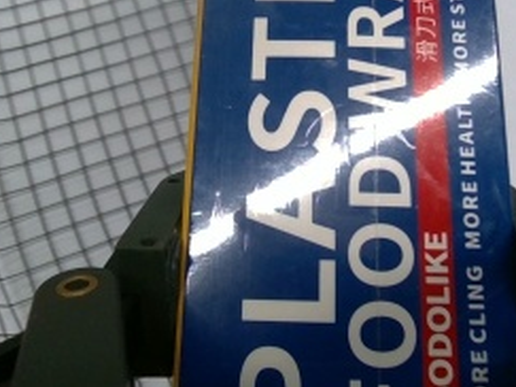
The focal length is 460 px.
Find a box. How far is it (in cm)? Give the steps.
Location: (349, 328)
Edges: (187, 195), (508, 195)
Size in pixels = 508 − 187 = 321 px
Actual size ≈ 5.6 cm
Distance = focal length × actual size ÷ size in pixels = 460 × 5.6 ÷ 321 = 8.0 cm
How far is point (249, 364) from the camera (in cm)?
7.4
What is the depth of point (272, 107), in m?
0.08
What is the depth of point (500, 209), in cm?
7.9
